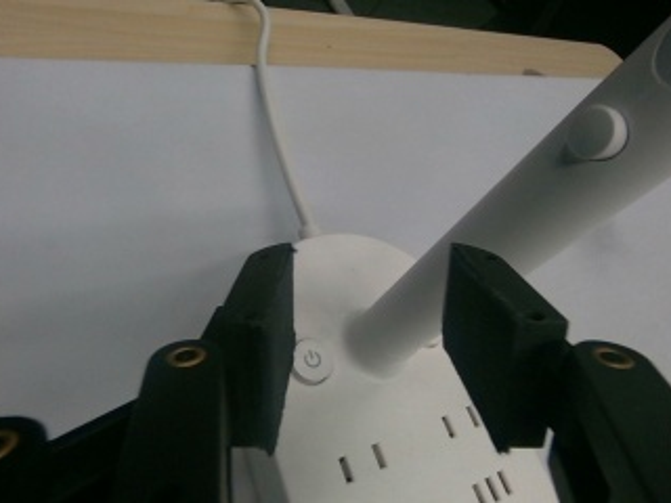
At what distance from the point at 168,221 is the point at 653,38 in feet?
0.60

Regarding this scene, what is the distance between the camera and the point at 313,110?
0.28 meters

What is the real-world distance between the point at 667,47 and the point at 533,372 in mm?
57

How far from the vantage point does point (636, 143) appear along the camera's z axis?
0.266ft

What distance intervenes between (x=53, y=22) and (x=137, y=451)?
0.31 metres

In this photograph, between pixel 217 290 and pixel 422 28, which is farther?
pixel 422 28

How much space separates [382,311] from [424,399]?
4.3cm

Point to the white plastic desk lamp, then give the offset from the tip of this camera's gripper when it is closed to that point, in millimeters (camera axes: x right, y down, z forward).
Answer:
(430, 304), offset (17, 6, 5)

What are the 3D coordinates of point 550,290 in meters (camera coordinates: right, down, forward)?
(0.132, 0.024, 0.281)

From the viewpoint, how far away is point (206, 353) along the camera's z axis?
71 millimetres

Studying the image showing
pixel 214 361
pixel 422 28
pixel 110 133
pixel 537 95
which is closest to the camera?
pixel 214 361

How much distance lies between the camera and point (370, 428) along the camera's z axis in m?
0.15

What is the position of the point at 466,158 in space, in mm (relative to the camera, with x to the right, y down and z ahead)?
(91, -65, 319)

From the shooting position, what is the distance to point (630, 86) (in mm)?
79

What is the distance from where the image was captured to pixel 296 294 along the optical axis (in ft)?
0.56

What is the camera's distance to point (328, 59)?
1.157 ft

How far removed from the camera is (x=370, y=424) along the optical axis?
15.5 centimetres

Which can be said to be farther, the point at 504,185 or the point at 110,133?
the point at 110,133
